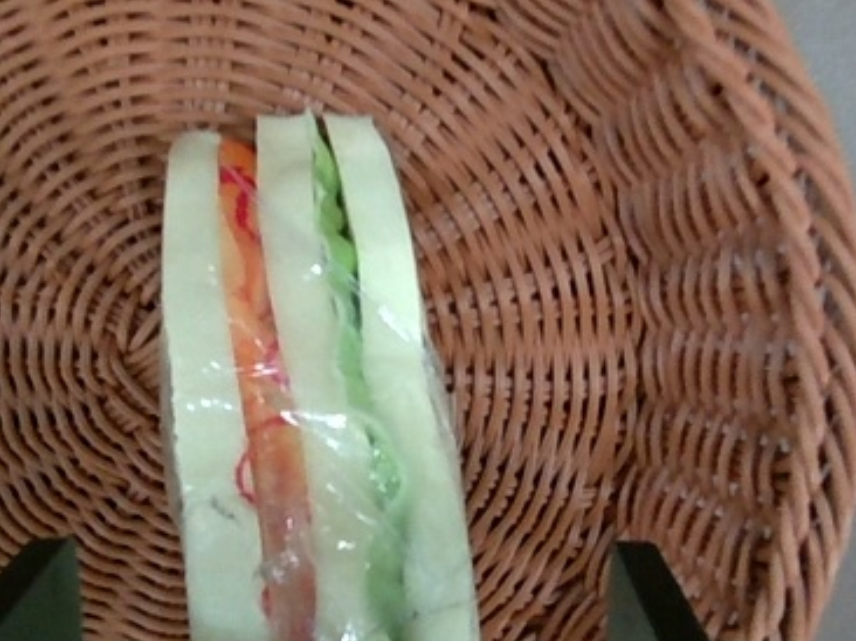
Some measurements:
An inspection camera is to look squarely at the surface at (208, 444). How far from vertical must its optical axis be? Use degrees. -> 37°
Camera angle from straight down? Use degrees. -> 13°
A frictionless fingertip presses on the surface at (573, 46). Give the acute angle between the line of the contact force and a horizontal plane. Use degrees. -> 26°
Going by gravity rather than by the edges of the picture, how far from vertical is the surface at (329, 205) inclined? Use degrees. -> 44°
